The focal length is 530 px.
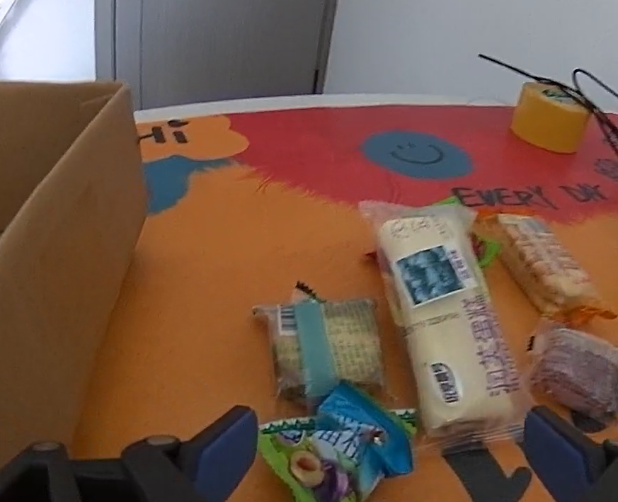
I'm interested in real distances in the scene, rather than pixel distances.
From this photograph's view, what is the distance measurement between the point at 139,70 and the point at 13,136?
167.8 centimetres

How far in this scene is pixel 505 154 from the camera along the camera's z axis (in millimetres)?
468

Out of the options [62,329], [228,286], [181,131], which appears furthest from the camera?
[181,131]

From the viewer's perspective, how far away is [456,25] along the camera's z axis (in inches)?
48.02

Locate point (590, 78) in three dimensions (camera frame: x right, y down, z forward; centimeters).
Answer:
(51.6, -33.8, 85.8)

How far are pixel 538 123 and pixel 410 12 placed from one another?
107.7 centimetres

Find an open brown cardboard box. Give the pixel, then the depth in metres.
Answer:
(45,255), 0.167 metres

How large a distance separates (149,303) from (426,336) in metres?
0.145

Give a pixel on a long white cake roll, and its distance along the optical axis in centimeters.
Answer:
[449,311], 22.8 centimeters

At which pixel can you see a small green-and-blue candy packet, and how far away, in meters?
(339, 457), 0.178 meters

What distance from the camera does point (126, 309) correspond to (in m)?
0.266

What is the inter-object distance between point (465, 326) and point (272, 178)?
0.208 metres

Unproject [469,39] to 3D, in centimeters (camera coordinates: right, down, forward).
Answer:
(37.7, -52.8, 118.2)

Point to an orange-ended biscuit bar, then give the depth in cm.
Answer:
[548,262], 28.9 cm

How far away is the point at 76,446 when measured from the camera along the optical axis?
19.9 cm

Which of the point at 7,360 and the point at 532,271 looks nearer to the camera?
the point at 7,360

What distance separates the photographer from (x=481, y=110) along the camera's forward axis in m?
0.563

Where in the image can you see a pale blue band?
[325, 343]

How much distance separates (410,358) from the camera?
0.762 feet

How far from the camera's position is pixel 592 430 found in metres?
0.219

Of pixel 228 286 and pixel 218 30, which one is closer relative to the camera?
pixel 228 286

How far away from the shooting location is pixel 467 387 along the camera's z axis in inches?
8.10
